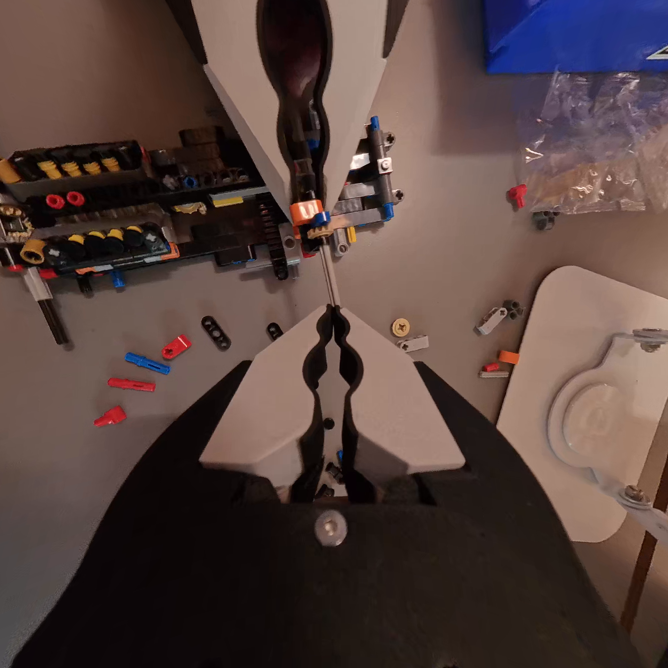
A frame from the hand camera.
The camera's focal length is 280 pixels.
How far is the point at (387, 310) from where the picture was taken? 19.5 centimetres
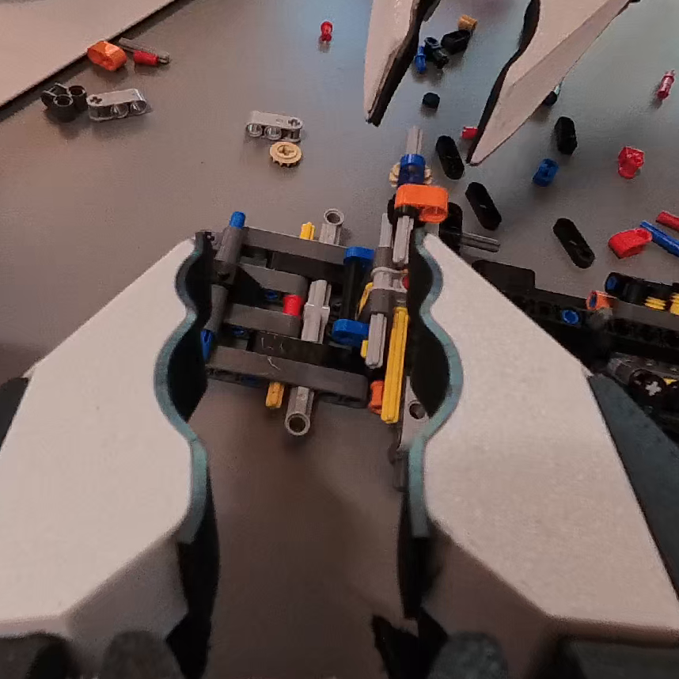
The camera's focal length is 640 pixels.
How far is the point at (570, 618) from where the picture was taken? 6.4 centimetres
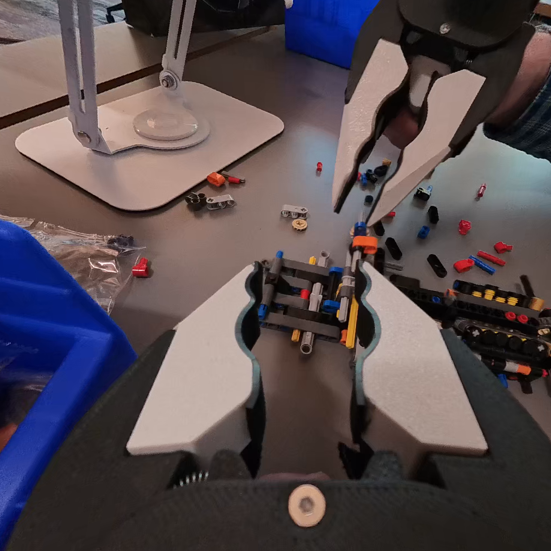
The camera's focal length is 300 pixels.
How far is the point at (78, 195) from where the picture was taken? 27.3 centimetres
